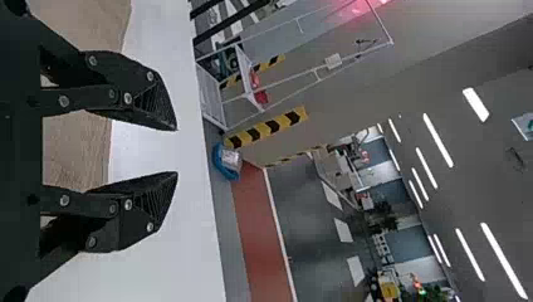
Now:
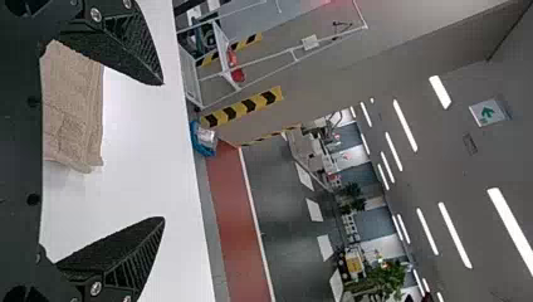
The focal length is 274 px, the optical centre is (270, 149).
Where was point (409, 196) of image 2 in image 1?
[446, 216]
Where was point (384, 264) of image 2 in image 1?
[421, 290]
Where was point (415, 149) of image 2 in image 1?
[451, 164]
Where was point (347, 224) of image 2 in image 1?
[379, 245]
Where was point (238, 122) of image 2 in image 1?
[262, 143]
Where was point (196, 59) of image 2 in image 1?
[220, 82]
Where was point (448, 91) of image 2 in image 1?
[484, 103]
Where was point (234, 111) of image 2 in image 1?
[258, 132]
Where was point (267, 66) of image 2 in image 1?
[290, 86]
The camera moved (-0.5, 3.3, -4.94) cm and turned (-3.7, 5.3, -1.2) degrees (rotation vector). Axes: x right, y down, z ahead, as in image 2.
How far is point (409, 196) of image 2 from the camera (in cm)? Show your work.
Same point in image 1: (446, 216)
Lens distortion: small
Corrected for the turn = (446, 216) rotated by (3.7, -5.3, 1.2) degrees = (409, 198)
Disparity in y = 198 - 196 = 2 px, too small to triangulate
Depth ~ 836.1 cm
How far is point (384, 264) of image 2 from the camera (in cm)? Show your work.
Same point in image 1: (421, 290)
Lens distortion: small
Corrected for the turn = (421, 290) rotated by (3.7, -5.3, 1.2) degrees = (383, 265)
Disparity in x = 383 - 384 = -1 px, too small to triangulate
Depth ~ 847.9 cm
